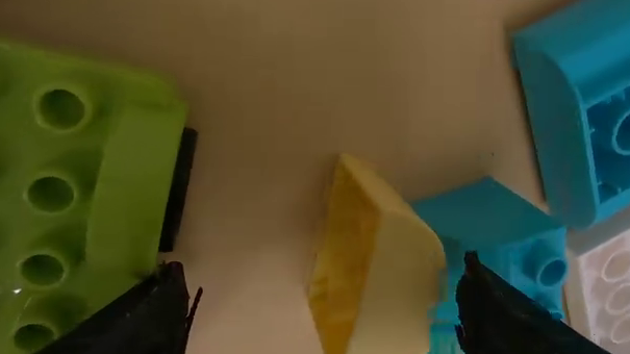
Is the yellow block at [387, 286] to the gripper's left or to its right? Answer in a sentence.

Relative to my fingers, the yellow block at [387, 286] is on my right.

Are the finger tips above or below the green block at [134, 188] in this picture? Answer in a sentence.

In the picture, the finger tips are below the green block at [134, 188].

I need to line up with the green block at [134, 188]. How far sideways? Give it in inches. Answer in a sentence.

Measured left/right from the fingertips, the green block at [134, 188] sits 1.4 inches left.

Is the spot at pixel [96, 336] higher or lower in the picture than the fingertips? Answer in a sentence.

The spot at pixel [96, 336] is lower in the picture.

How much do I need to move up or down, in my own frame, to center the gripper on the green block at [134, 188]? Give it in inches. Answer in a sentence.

In the gripper's own frame, the green block at [134, 188]'s up/down displacement from the approach line is 1.2 inches up.

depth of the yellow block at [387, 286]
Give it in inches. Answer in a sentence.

From the lens, the yellow block at [387, 286] is about 3.3 inches away.

